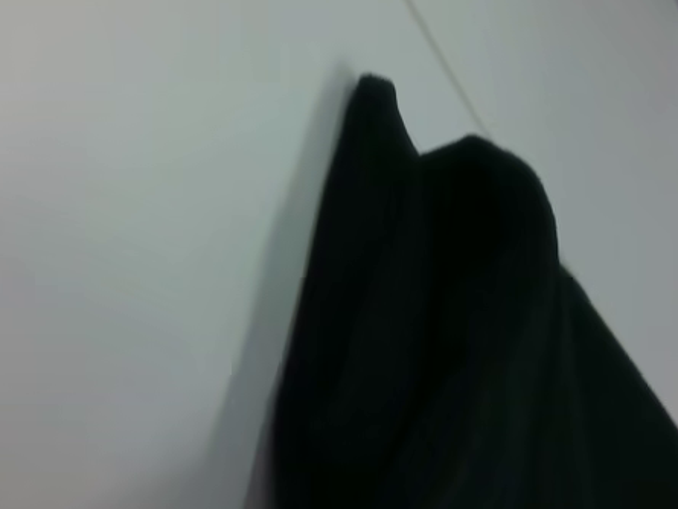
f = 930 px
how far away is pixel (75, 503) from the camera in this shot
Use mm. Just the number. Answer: 164
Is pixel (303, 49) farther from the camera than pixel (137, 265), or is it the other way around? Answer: pixel (303, 49)
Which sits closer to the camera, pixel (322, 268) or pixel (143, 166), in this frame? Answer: pixel (143, 166)
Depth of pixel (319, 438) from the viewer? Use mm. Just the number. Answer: 222
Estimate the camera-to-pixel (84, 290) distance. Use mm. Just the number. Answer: 178
